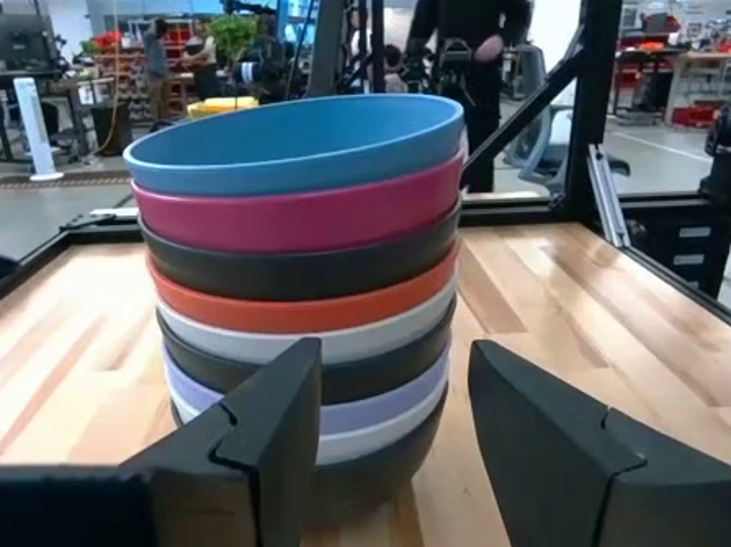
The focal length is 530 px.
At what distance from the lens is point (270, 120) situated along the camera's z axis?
302mm

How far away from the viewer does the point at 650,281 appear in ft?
1.894

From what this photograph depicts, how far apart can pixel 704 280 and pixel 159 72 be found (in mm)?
5260

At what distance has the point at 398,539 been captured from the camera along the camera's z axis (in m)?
0.284

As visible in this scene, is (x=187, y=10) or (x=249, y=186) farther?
(x=187, y=10)

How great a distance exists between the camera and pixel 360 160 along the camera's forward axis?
182 millimetres

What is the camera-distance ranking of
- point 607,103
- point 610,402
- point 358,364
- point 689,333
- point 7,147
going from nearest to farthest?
point 358,364
point 610,402
point 689,333
point 607,103
point 7,147

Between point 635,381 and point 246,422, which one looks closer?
point 246,422

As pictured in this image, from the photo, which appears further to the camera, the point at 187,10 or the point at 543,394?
the point at 187,10

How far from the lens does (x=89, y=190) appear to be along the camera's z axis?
14.454 feet

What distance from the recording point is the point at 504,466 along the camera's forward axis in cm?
8.7

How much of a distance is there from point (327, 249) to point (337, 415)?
0.073 metres

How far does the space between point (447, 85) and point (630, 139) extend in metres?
3.935

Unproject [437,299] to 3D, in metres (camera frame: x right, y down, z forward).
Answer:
(0.030, 0.011, 0.224)

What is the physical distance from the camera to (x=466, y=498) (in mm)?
308

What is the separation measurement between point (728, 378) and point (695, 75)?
5.944 metres

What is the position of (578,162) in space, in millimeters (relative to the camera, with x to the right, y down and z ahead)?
(297, -156, 743)

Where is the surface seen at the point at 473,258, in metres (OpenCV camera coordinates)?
(0.132, -0.018, 0.651)

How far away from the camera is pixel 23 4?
4956 millimetres

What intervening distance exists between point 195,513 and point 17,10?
645.4 cm

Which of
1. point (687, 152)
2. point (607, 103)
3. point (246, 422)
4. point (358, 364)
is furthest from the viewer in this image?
point (687, 152)

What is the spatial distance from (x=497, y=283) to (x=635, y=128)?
18.340 feet

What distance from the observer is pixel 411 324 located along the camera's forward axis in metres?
0.215
